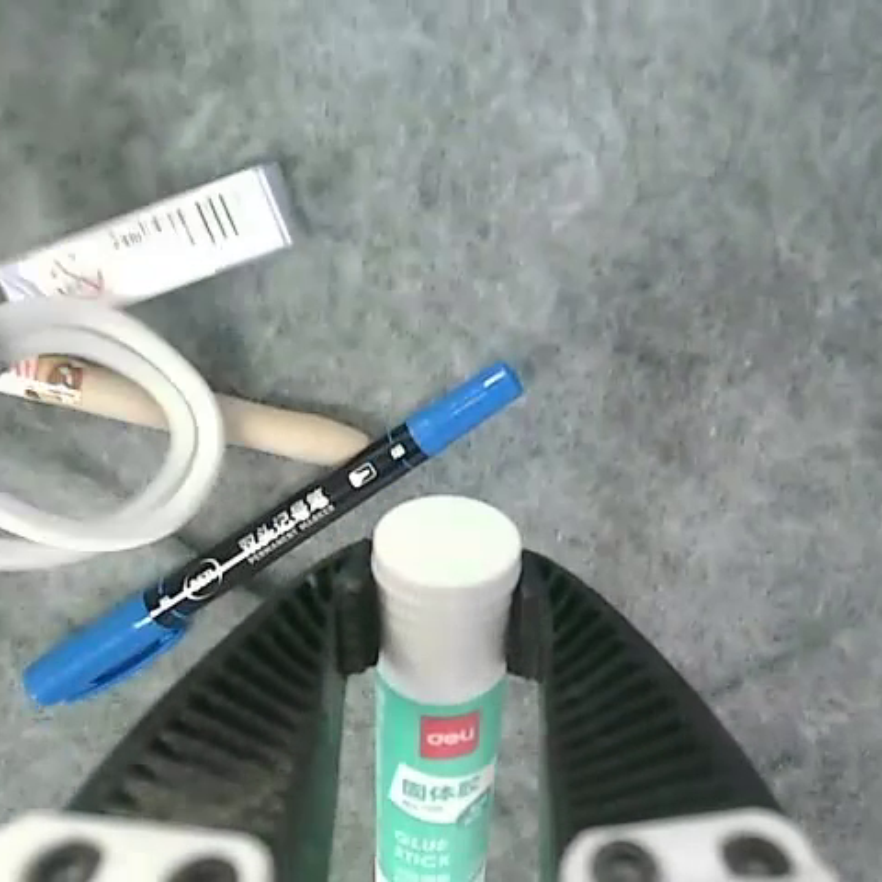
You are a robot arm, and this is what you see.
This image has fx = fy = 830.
Input: Work out how far the white strap is from the camera's viewpoint. In inches, please. Answer in JSON.
Output: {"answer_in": 7.5}
Input: Work out how far the pale wooden stick near <289, 434> is from the camera's viewpoint. In inches, please. Answer in JSON.
Output: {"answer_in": 7.6}
Input: Work out how far the marker is from the camera's viewpoint. In inches, please. Answer in JSON.
Output: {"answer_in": 7.8}
Input: Work out how far the grey mat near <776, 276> is from the camera's viewpoint. In inches, please. Answer in JSON.
Output: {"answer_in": 7.4}
Input: Work out how far the barcode tag is from the camera's viewpoint. In inches, please. Answer in JSON.
Output: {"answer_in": 6.9}
Input: Work out how far the glue stick near <436, 737> is from the camera's viewpoint. In inches, please. Answer in JSON.
Output: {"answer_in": 5.0}
Input: The barcode tag width? In inches, please. Answer in JSON.
Output: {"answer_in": 0.7}
